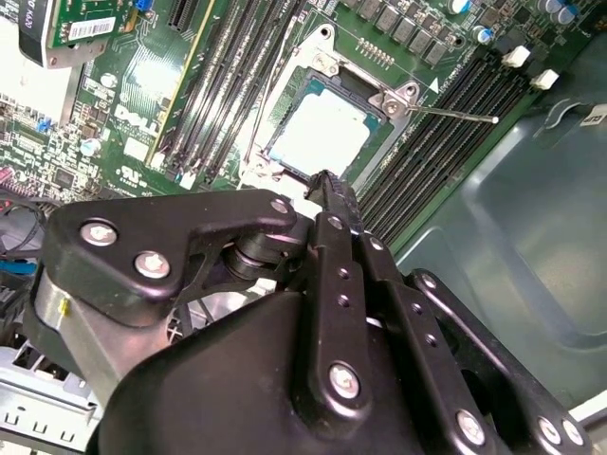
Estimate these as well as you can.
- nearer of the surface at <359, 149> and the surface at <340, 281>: the surface at <340, 281>
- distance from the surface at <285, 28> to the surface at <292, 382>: 18.2 centimeters
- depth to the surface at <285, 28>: 19.5 centimeters
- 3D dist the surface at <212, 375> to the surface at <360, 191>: 19.4 centimeters
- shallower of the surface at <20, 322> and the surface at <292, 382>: the surface at <292, 382>
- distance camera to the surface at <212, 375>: 6.2 centimeters
